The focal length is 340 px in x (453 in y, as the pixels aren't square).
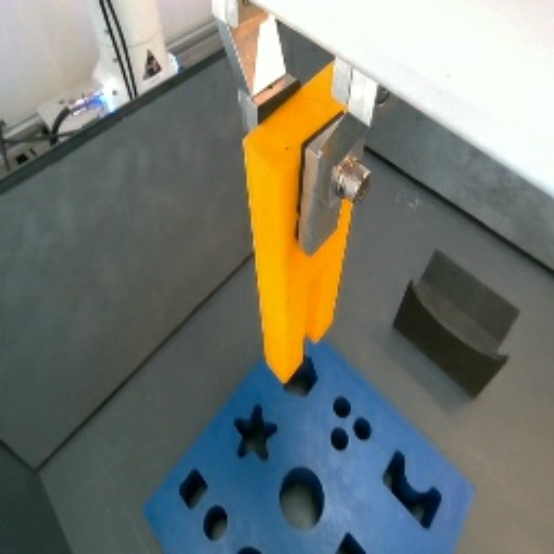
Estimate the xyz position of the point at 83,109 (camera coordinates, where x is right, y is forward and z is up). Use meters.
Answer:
(-0.355, 0.636, 0.242)

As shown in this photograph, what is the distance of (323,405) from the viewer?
0.366m

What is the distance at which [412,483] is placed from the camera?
32.8cm

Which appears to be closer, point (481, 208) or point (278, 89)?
point (278, 89)

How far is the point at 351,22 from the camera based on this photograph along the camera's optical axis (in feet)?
0.251

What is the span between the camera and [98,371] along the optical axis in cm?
41.2

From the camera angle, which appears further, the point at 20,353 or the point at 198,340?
the point at 198,340

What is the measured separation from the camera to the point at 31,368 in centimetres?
37.6

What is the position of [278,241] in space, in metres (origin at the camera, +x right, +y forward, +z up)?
(0.003, 0.143, 0.012)

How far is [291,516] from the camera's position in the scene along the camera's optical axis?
1.173 ft

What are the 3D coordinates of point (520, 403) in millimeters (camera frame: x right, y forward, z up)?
(311, 417, -116)

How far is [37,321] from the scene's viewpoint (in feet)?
1.244

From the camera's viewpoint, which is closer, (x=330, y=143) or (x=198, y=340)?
(x=330, y=143)

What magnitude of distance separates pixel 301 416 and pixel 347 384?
0.059 m

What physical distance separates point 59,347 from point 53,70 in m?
0.630

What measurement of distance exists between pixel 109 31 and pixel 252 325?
0.431 meters

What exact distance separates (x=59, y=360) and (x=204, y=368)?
0.168 metres

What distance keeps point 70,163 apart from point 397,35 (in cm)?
42.2

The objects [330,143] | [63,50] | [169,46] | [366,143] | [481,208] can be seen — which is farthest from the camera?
[169,46]

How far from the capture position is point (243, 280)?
0.510 metres

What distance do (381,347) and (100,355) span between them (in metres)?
0.361

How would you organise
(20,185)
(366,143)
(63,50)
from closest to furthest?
(20,185)
(366,143)
(63,50)

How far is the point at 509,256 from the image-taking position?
0.528 meters
